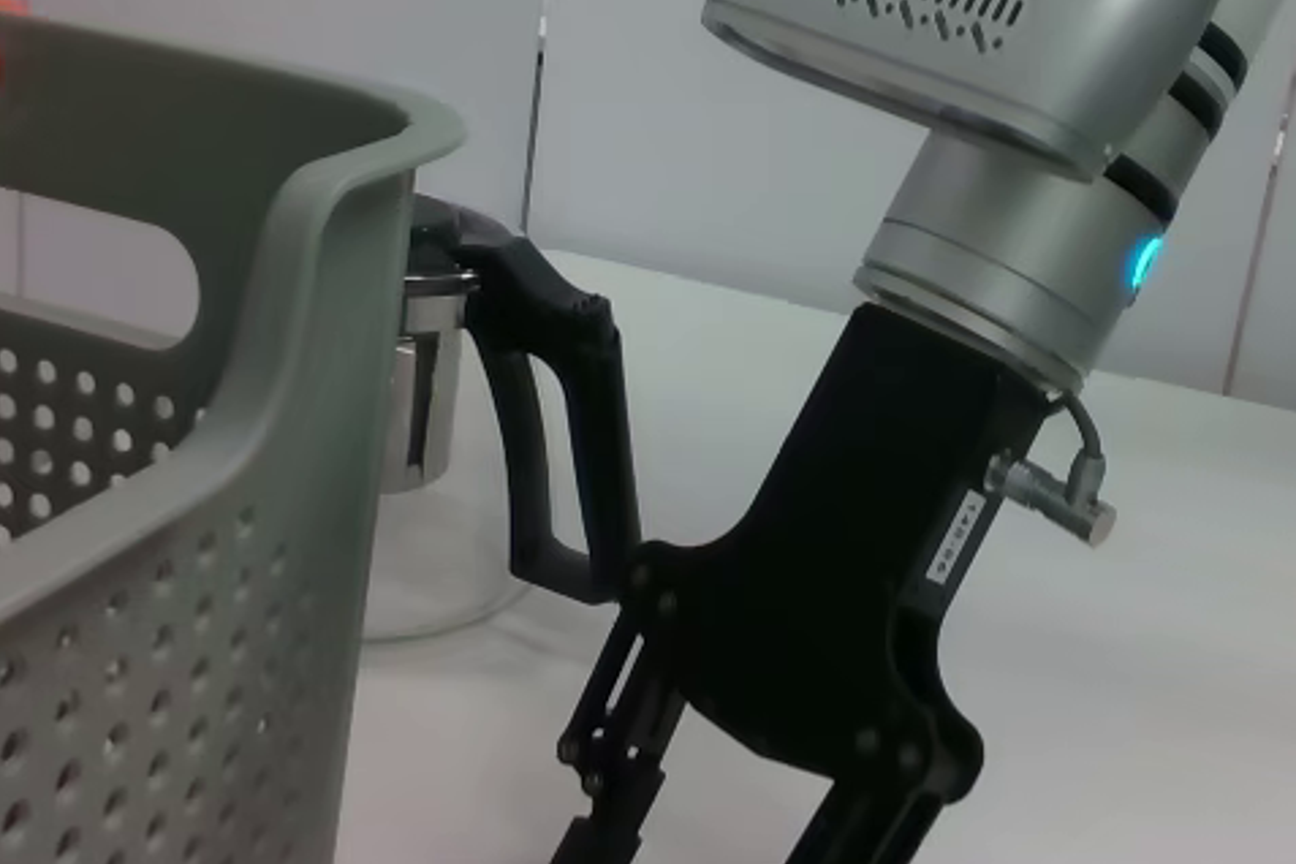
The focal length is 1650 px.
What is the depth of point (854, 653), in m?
0.329
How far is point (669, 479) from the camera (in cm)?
64.1
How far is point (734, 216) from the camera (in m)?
0.892
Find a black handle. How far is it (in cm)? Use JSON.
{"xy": [525, 313], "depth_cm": 47.5}
